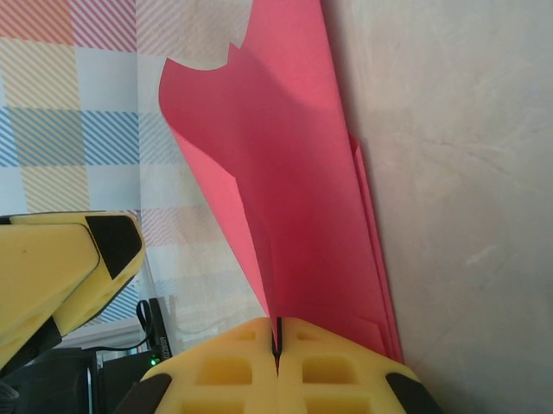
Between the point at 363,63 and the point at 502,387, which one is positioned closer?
the point at 502,387

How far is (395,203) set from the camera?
0.070m

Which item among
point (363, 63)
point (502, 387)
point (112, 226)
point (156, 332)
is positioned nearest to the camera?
point (502, 387)

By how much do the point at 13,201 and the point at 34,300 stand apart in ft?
1.717

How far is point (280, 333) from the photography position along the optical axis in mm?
78

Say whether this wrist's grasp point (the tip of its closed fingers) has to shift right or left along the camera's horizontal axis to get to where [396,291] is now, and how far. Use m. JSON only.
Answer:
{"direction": "right", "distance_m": 0.025}

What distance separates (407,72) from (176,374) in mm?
72

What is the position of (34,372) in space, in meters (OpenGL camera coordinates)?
(-0.222, -0.153, -0.313)

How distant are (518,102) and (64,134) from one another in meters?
0.574

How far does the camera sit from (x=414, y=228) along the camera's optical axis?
0.218ft

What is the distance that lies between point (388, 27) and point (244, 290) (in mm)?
117

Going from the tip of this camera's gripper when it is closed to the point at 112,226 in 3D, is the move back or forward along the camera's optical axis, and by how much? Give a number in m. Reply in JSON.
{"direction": "forward", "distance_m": 0.046}

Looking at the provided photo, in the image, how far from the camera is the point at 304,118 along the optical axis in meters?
0.086

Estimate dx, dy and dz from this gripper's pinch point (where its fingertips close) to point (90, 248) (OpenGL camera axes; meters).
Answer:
(-0.062, 0.022, -0.020)

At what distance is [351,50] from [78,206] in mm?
585

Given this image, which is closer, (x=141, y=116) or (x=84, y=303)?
(x=84, y=303)

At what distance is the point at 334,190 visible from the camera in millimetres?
80

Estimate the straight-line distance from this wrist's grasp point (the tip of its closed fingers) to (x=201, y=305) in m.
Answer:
0.147

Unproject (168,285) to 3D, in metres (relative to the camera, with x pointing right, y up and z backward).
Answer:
(-0.105, -0.079, -0.345)

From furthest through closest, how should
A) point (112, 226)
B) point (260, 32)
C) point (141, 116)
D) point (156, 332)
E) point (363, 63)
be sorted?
1. point (141, 116)
2. point (156, 332)
3. point (112, 226)
4. point (260, 32)
5. point (363, 63)

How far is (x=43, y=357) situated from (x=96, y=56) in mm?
388

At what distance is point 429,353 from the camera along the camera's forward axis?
65mm

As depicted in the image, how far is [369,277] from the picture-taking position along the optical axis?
0.245 ft

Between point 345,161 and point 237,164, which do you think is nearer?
point 345,161

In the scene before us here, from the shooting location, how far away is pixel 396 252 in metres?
0.071

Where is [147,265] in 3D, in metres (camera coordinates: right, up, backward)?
(-0.191, -0.087, -0.516)

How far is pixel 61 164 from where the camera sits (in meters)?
0.515
